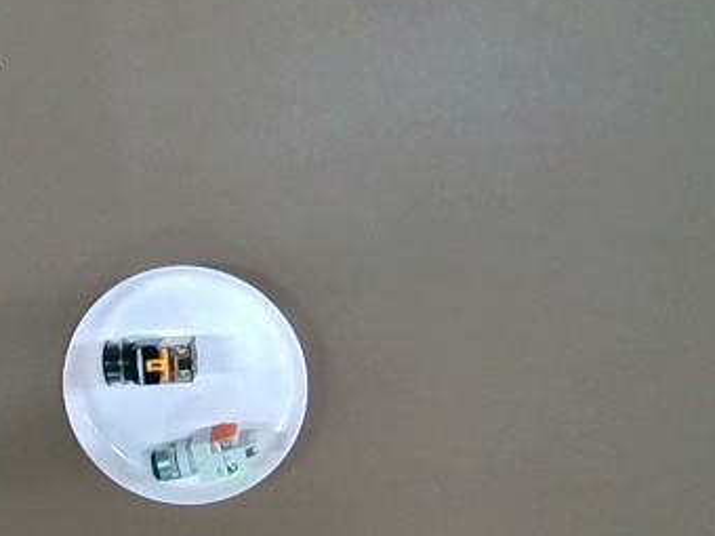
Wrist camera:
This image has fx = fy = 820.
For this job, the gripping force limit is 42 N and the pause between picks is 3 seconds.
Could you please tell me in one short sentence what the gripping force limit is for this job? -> The gripping force limit is 42 N.
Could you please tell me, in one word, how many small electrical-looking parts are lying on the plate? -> Two
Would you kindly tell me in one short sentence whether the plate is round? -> Yes, the plate is round.
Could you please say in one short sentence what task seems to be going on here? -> Small switch-like parts seem to be being placed on or picked from a plate.
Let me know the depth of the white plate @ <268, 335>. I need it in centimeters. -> 60.8
